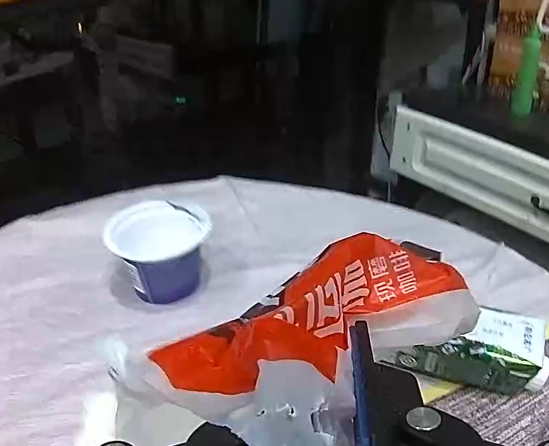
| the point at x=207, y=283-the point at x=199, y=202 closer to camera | point at x=207, y=283 |
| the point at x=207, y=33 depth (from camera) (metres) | 1.66 |
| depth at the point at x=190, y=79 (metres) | 1.68 |
